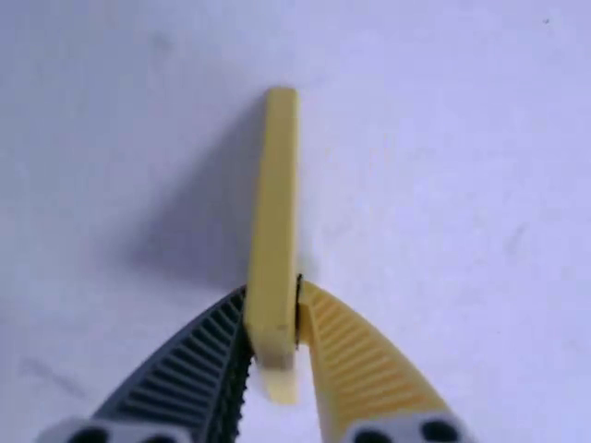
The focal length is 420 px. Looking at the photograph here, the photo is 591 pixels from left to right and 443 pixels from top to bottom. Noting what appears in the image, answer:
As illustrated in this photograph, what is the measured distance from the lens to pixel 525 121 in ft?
0.44

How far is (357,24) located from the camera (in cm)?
12.0

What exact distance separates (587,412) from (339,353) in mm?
127

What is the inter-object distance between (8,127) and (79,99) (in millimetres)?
19

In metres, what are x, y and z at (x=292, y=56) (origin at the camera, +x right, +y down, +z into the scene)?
(-0.001, -0.046, 0.118)

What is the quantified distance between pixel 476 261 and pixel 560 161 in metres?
0.04

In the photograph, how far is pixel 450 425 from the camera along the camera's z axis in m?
0.08

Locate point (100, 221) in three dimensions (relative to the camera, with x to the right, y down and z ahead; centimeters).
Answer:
(-5.4, 0.0, 11.6)

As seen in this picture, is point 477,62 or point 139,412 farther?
point 477,62

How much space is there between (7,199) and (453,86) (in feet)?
0.43

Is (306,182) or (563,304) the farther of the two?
(563,304)

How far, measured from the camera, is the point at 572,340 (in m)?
0.15

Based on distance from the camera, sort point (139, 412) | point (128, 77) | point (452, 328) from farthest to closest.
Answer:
point (452, 328), point (128, 77), point (139, 412)

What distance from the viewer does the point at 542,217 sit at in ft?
0.46

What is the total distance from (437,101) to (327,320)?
0.245ft

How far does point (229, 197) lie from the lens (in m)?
0.12

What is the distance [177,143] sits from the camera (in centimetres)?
11.6

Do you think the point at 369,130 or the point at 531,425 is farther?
the point at 531,425

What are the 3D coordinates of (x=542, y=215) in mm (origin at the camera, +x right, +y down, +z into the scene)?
(83, -2, 141)

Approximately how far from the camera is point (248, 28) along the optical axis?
115 millimetres

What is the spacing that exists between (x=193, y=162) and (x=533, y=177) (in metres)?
0.11

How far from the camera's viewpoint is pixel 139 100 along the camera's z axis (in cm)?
11.3

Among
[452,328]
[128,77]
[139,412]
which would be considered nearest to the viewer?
[139,412]
